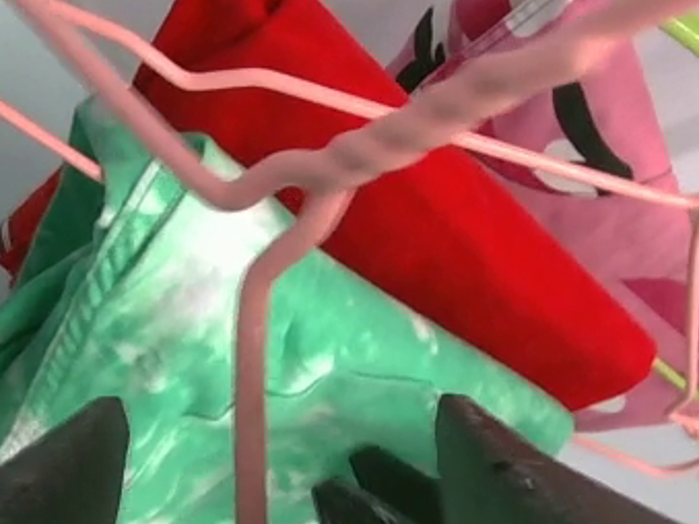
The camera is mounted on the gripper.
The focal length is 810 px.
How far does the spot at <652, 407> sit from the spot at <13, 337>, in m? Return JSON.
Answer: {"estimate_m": 0.341}
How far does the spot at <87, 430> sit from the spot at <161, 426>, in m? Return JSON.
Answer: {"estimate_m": 0.133}
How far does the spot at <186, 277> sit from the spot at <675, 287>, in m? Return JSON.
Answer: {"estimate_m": 0.298}
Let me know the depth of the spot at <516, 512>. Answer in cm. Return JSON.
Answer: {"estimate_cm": 9.9}
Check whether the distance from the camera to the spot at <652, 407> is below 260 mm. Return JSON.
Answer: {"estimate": false}
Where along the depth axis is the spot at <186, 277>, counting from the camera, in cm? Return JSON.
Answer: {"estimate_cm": 22.6}
